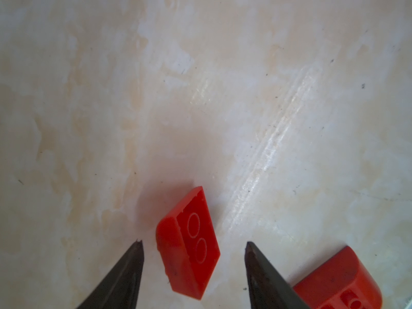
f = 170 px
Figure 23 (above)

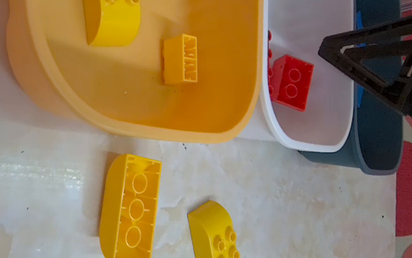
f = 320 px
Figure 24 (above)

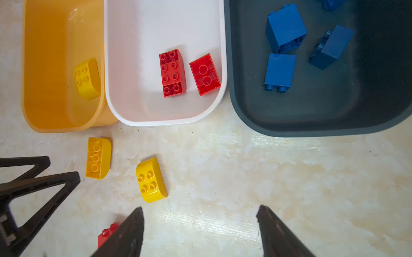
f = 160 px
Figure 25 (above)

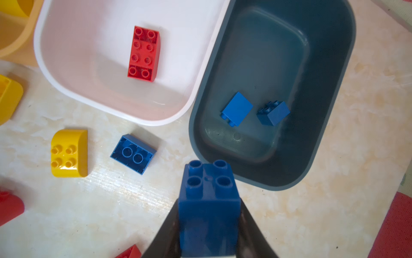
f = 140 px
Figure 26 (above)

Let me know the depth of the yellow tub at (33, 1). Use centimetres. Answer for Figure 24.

10.6 cm.

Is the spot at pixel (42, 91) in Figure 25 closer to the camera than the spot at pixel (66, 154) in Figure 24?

Nope.

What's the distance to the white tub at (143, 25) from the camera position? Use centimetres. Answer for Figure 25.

27.0 cm.

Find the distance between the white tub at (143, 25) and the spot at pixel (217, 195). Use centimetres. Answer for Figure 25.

29.1 cm.

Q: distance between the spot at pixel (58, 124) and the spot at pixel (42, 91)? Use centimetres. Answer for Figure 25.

6.1 cm.

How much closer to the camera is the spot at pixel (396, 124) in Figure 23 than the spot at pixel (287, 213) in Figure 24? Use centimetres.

27.9 cm.

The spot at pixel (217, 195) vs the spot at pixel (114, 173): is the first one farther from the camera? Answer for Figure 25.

Nope.

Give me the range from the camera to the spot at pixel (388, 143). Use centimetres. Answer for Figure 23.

12.6 cm.

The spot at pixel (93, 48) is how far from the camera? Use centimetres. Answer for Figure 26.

19.6 cm.

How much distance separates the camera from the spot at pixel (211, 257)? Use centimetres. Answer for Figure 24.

26.7 cm.

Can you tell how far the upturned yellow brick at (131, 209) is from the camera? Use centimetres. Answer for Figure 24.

20.3 cm.

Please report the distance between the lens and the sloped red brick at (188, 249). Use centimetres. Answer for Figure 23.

9.0 cm.

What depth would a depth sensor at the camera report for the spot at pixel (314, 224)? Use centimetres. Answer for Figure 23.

13.2 cm.

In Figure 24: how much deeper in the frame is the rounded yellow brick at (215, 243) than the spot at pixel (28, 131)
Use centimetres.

10.2 cm.

